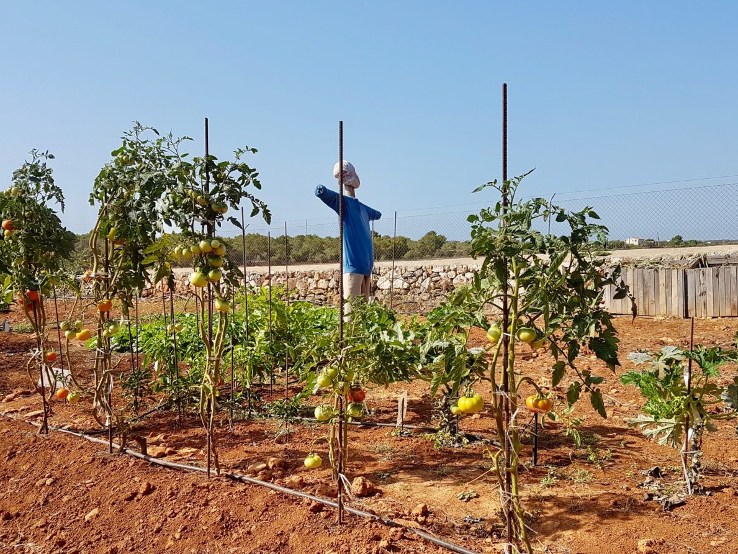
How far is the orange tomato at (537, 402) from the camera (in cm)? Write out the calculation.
Edge pixels: (525, 400), (552, 408)
True size ~ 10.5 cm
Size in pixels = sqrt((552 - 525)**2 + (408 - 400)**2) = 28 px
Focal length ~ 630 px
Distance from the camera = focal length * true size / size in pixels = 630 * 10.5 / 28 = 236.2 cm
